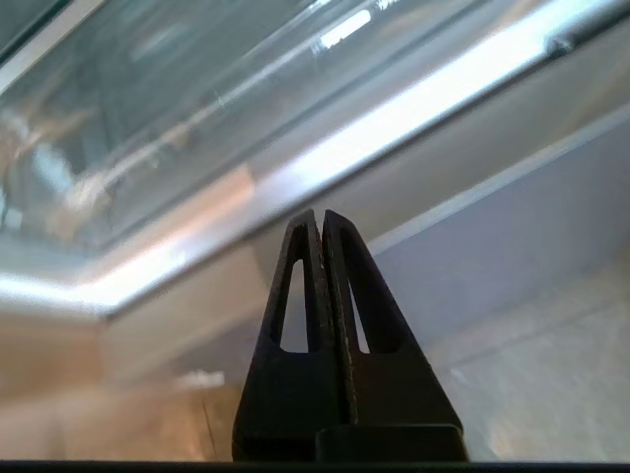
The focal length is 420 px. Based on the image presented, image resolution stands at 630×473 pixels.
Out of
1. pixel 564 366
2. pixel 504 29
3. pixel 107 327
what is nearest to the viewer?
pixel 504 29

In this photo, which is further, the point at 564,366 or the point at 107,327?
the point at 564,366

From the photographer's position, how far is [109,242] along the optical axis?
0.361m

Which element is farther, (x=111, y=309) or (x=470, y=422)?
(x=470, y=422)

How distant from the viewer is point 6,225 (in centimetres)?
30.1

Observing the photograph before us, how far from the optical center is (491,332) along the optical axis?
100.9 cm

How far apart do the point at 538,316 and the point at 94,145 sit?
98.3 centimetres

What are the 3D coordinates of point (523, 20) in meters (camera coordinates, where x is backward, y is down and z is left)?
(-0.292, -0.144, -0.138)

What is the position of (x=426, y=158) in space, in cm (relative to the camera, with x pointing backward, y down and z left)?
(-33.8, -6.1, -8.6)

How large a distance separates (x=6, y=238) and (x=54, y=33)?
0.184 metres

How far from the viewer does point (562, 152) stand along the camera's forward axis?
1.010 ft

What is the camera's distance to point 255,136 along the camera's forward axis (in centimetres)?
33.6

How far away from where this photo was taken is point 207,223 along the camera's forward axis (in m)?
0.348

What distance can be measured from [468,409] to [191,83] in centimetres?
95.1

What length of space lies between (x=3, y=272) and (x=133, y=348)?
130mm

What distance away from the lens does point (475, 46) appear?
0.300 meters

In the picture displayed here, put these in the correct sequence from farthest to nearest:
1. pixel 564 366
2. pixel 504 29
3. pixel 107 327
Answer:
1. pixel 564 366
2. pixel 107 327
3. pixel 504 29

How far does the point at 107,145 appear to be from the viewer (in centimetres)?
31.4

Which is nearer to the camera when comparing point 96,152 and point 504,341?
point 96,152

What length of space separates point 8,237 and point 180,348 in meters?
0.165

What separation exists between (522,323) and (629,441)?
0.279 m

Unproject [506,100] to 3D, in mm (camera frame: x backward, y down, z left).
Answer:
(-328, -102, -143)

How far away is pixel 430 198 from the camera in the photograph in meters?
0.330
